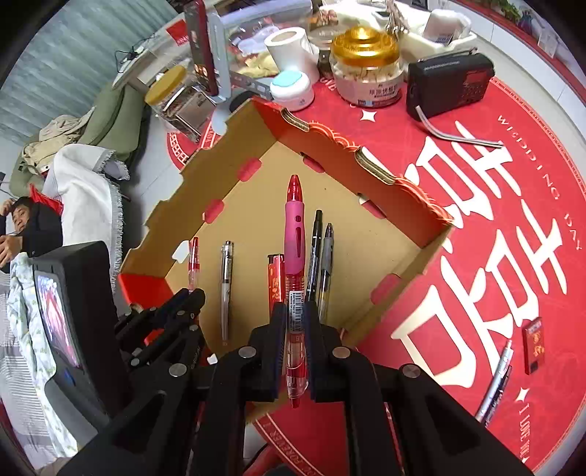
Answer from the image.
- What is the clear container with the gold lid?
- A jar
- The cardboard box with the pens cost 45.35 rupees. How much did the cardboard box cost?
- The cardboard box cost 45.35 rupees.
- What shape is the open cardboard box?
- Rectangular
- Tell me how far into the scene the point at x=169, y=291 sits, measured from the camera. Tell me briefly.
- 11.9 inches.
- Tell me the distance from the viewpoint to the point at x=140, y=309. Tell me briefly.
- Its depth is about 9.0 inches.
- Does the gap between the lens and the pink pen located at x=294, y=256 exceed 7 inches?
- No
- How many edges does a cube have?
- Twelve
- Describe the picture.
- A black gripper is over an open cardboard box holding several pens, on a red table with white markings and jars and other items around it.
